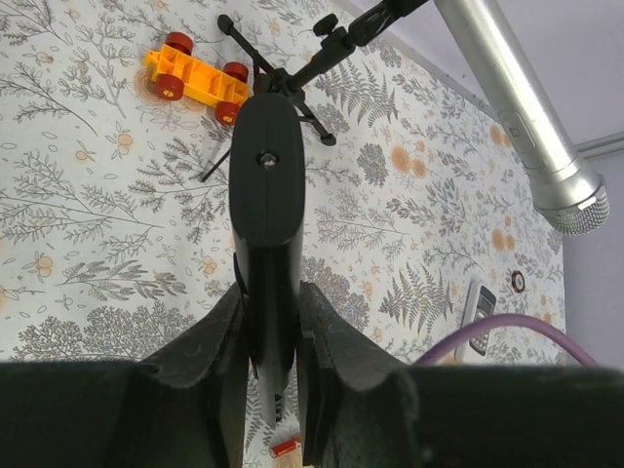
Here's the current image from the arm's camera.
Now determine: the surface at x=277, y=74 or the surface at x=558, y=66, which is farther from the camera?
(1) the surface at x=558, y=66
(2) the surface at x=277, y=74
1
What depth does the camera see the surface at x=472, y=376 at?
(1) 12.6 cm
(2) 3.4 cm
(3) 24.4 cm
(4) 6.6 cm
2
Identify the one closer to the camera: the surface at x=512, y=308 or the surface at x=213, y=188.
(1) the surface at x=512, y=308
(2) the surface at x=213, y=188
2
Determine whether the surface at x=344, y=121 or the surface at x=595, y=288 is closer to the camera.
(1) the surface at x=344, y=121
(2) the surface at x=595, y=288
1
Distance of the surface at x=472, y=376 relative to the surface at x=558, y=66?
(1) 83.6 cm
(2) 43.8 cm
1
